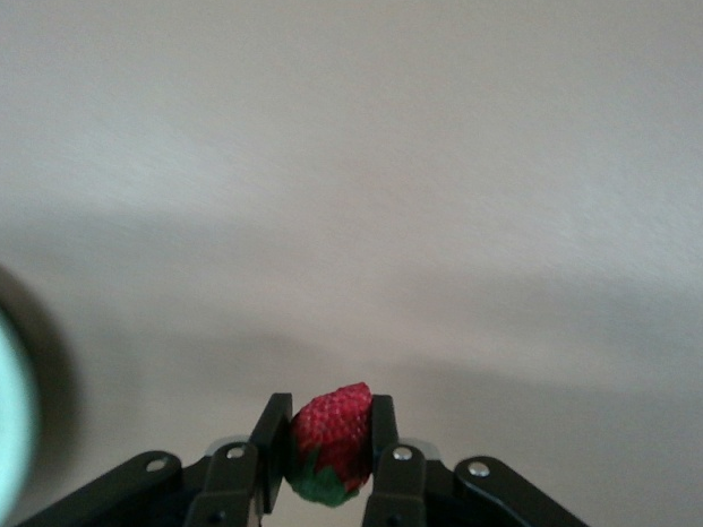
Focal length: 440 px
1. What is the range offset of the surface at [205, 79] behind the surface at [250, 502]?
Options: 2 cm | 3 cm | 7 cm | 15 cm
15 cm
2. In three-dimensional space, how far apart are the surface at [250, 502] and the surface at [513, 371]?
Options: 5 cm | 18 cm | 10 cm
18 cm
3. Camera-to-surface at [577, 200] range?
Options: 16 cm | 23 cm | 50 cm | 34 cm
23 cm
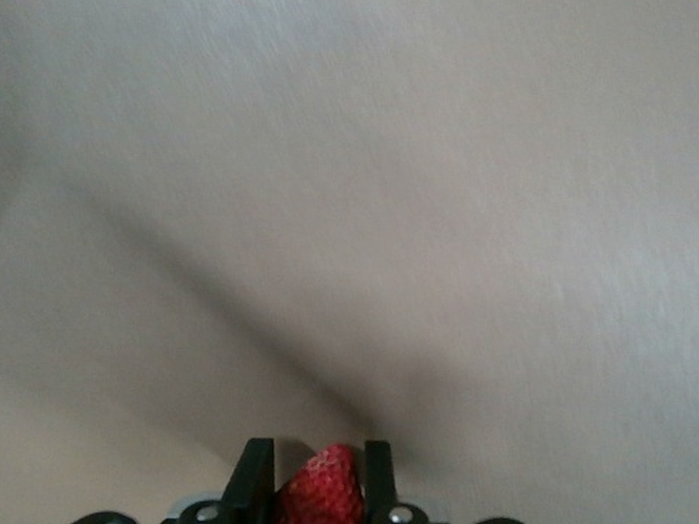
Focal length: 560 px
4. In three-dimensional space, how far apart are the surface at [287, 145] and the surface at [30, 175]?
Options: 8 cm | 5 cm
8 cm
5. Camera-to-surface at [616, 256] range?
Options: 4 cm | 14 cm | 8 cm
14 cm
